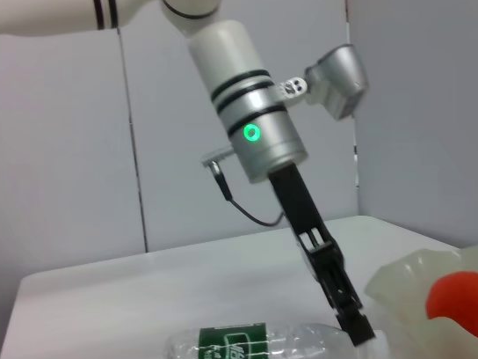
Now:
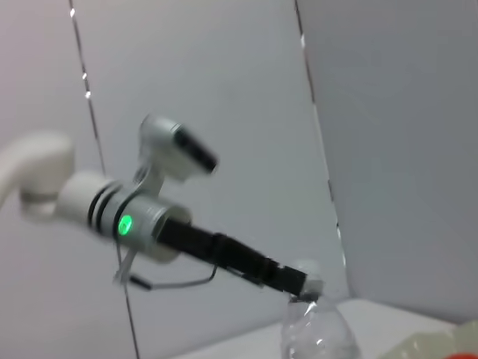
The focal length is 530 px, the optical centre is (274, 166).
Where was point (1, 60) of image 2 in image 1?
out of view
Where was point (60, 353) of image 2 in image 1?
[70, 231]
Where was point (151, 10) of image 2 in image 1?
out of view
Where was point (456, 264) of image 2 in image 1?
[472, 191]
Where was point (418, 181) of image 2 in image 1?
[446, 103]
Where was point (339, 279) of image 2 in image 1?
[349, 195]
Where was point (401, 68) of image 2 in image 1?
out of view
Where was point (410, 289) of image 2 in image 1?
[420, 211]
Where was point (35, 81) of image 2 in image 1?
out of view
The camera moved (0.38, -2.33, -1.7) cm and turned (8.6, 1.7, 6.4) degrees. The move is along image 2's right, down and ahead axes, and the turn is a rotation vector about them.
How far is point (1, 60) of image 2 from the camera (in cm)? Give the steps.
Same point in image 1: out of view, so can't triangulate
Depth ≈ 81.1 cm
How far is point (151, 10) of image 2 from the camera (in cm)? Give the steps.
Same point in image 1: out of view, so can't triangulate
Depth ≈ 89.9 cm
